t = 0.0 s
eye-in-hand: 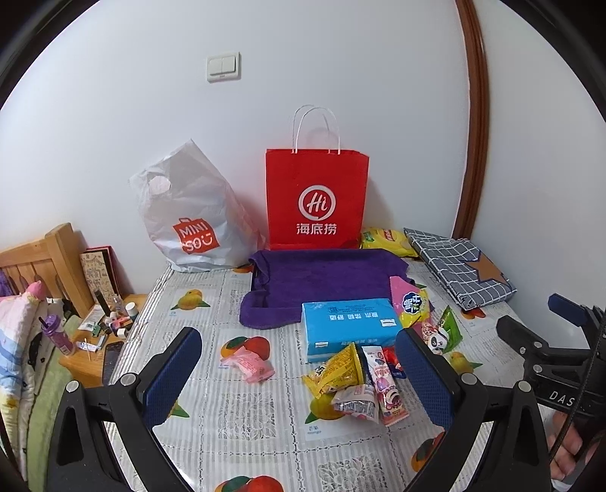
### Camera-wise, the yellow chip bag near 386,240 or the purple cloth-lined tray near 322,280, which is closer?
the purple cloth-lined tray

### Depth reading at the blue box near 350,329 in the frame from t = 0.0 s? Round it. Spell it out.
thirteen inches

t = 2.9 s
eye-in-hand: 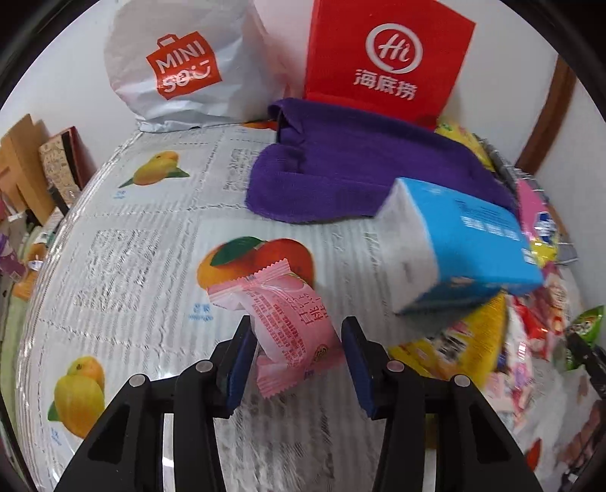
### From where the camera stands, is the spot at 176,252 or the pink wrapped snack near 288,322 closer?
the pink wrapped snack near 288,322

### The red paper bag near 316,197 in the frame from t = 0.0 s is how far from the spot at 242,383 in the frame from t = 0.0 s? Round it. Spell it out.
sixteen inches

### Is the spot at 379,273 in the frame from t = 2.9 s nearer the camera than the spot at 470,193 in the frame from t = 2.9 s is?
yes

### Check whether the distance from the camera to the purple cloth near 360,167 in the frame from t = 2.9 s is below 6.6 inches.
no

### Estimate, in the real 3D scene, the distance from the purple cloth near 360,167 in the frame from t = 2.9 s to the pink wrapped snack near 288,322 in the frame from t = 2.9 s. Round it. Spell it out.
eight inches

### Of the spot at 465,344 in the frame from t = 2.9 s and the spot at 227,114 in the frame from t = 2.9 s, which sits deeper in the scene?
the spot at 227,114 in the frame from t = 2.9 s

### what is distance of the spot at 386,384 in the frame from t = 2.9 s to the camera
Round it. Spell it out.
three inches

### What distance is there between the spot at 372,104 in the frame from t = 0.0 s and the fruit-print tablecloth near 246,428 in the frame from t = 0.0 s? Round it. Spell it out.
thirty inches

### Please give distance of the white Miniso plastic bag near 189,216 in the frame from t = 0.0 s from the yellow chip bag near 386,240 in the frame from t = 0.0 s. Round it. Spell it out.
twenty inches

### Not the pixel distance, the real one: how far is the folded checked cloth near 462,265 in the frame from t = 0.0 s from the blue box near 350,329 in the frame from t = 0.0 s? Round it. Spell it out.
nineteen inches

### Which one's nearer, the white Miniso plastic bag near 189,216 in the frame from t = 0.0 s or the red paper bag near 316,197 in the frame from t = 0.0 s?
the white Miniso plastic bag

